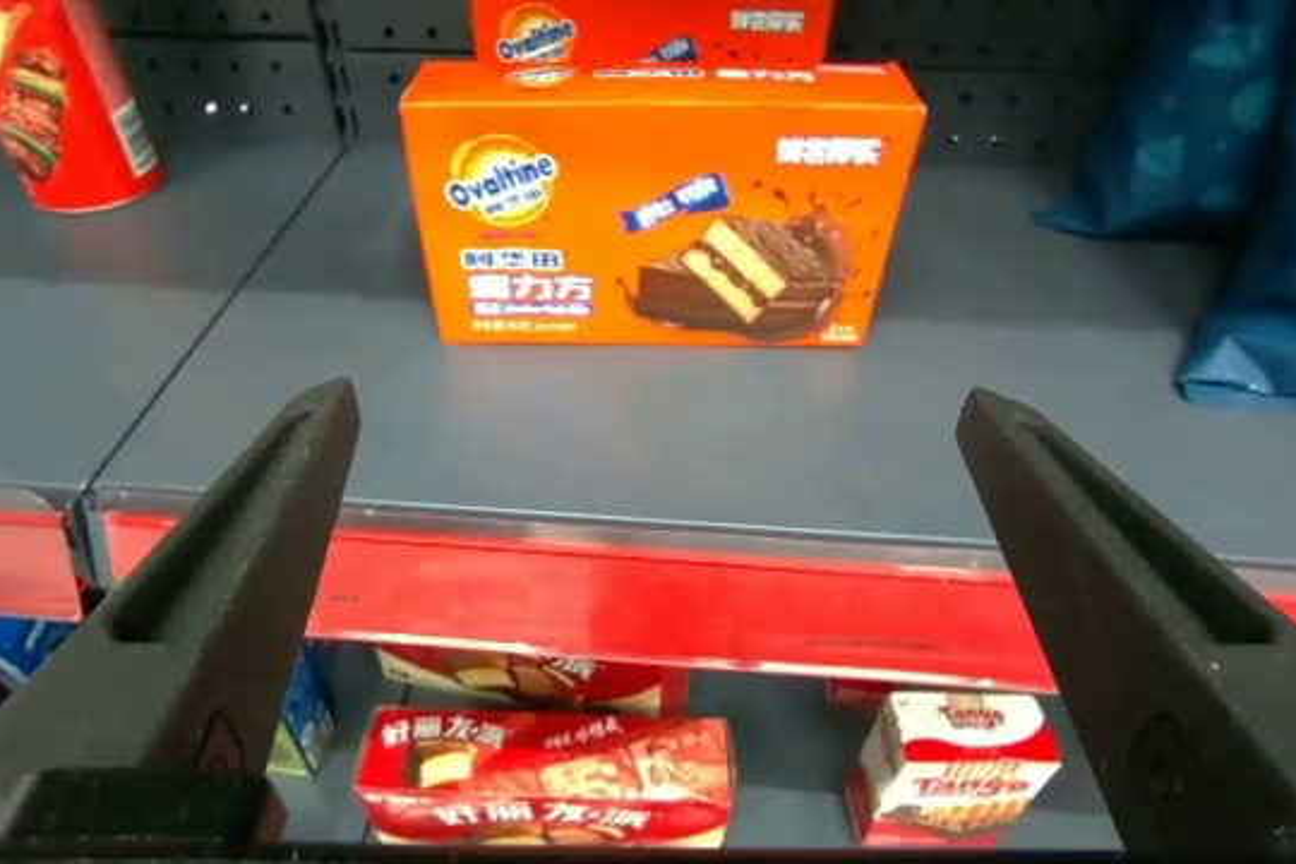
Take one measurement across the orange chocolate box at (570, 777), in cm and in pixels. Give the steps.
Real span ≈ 23.8 cm
Edge pixels: (356, 775), (733, 779)
Apparent span = √((733 − 356)² + (779 − 775)²) = 377 px
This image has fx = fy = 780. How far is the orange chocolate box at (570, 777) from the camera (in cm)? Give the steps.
Distance from the camera = focal length × real span / apparent span = 780 × 23.8 / 377 = 49.2 cm
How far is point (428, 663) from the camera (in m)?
0.615
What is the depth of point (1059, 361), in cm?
33.4
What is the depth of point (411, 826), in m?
0.504
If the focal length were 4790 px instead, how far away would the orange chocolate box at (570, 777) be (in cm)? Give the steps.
Distance from the camera = focal length × real span / apparent span = 4790 × 23.8 / 377 = 302.4 cm
